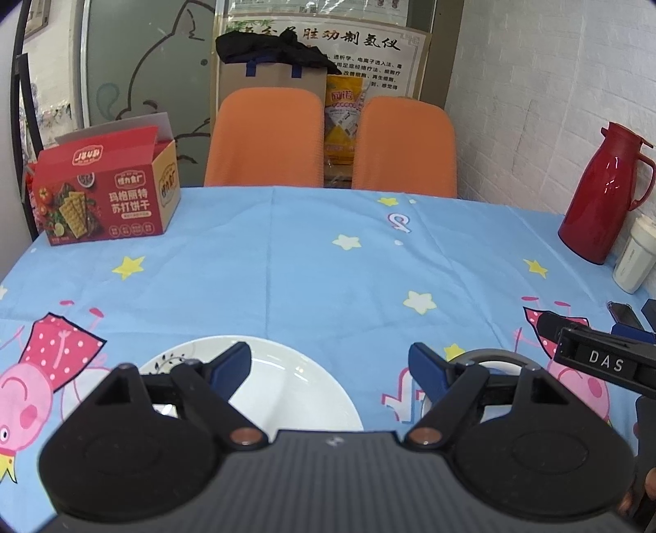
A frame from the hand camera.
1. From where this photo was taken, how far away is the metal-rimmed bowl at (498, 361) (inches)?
About 8.6 in
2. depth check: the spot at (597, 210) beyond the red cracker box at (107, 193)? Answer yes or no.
Yes
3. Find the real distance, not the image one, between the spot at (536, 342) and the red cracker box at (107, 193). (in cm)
About 57.5 cm
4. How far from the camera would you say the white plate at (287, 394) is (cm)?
About 20.6 cm
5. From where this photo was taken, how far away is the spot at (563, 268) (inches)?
About 17.2 in
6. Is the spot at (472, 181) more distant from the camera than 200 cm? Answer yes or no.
No
